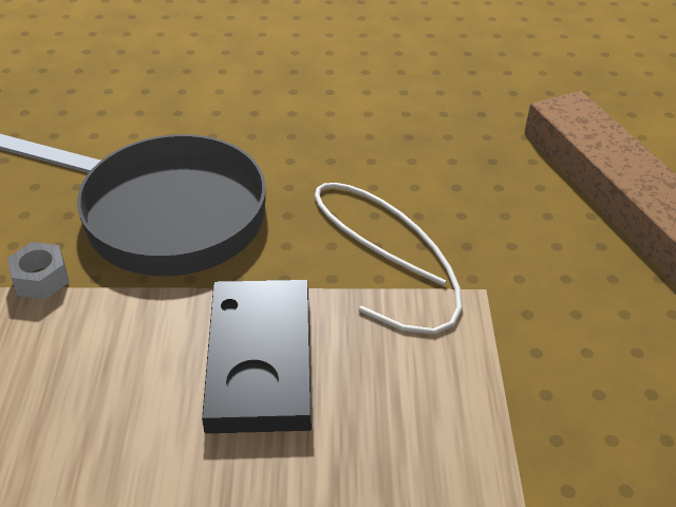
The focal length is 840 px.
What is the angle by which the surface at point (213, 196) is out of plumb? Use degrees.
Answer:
90 deg
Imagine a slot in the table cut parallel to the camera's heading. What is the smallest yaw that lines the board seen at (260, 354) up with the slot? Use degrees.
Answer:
3 deg
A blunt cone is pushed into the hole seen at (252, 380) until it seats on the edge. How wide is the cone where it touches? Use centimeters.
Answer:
3 cm
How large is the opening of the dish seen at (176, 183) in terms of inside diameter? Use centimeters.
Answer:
12 cm
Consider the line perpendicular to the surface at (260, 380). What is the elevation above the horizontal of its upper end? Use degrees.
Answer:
90 deg
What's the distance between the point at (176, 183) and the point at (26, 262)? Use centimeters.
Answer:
12 cm
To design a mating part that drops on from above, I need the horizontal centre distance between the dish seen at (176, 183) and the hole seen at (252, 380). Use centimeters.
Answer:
17 cm
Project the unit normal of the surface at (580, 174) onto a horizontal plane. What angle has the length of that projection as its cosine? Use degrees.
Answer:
0 deg
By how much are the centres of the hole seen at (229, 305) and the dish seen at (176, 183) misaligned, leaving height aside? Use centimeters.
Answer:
11 cm
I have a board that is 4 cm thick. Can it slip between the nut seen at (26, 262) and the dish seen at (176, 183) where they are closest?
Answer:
No
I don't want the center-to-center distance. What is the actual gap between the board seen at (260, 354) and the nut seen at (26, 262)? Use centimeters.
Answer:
10 cm
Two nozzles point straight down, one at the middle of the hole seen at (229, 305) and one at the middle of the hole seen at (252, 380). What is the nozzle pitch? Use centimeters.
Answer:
6 cm
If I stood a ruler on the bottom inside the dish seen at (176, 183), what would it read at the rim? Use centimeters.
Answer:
2 cm
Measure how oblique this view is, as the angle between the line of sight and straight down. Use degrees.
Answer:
45 deg
